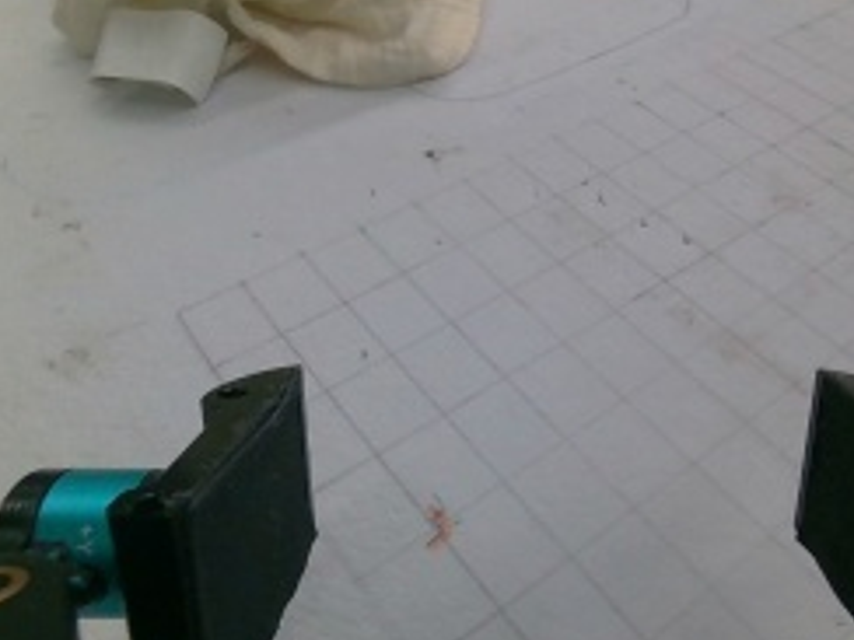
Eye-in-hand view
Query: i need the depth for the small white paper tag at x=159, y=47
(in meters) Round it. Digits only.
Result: 0.27
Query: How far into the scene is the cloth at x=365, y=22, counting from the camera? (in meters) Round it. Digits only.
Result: 0.28
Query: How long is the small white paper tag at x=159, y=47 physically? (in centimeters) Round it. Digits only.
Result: 4
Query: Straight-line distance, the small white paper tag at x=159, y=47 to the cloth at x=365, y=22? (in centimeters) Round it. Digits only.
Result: 7
